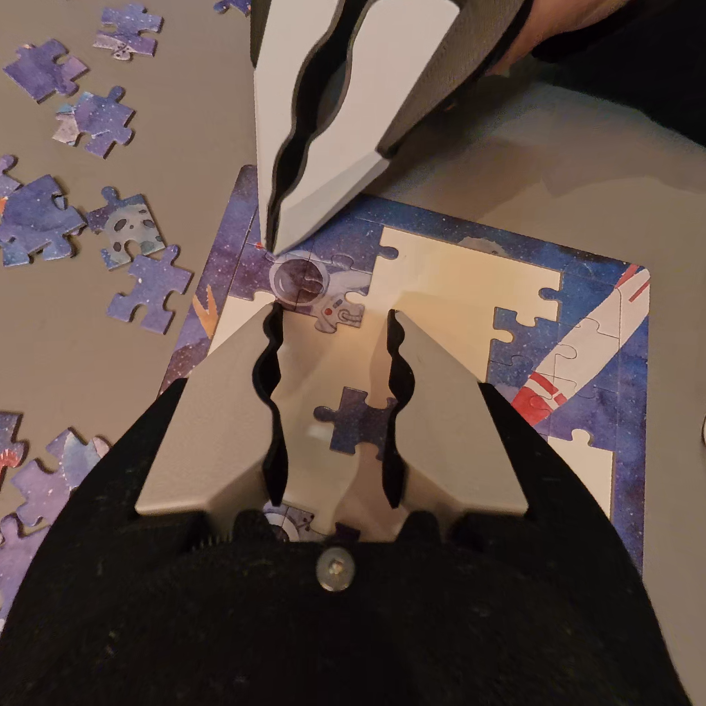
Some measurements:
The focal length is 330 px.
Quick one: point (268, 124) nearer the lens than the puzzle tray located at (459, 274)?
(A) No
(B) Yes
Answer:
B
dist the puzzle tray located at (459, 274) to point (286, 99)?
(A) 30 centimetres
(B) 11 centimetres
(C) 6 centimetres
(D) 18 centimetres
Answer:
B
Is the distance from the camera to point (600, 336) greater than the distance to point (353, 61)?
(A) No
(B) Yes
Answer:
B
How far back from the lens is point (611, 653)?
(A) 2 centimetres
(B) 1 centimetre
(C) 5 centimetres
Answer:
C
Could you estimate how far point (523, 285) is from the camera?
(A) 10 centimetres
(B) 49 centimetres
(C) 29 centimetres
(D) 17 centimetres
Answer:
D
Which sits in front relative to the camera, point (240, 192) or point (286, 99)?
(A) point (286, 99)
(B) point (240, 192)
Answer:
A
